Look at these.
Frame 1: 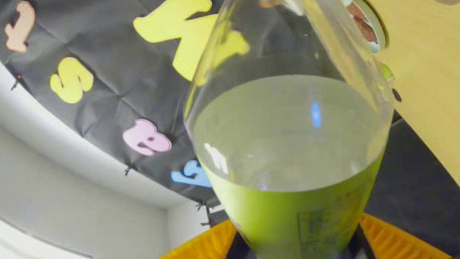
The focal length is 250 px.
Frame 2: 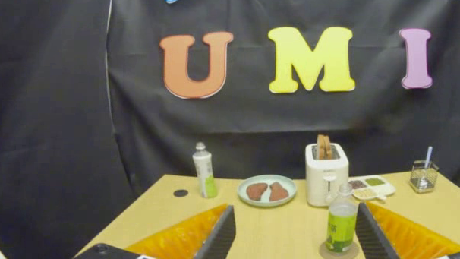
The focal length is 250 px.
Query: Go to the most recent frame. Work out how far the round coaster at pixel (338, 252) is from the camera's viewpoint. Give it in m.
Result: 0.436
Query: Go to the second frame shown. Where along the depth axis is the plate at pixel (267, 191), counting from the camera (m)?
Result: 0.784
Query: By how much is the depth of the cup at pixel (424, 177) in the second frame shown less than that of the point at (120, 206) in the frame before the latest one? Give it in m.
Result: 1.378
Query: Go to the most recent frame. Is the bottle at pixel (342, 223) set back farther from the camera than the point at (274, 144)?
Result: no
